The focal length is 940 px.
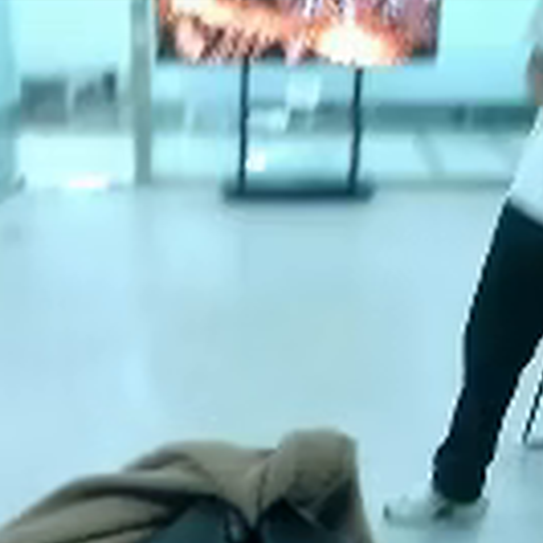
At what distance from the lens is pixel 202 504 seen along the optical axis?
0.150 meters

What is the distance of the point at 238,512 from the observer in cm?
14.8

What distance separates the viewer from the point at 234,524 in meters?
0.144

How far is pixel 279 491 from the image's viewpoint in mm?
149
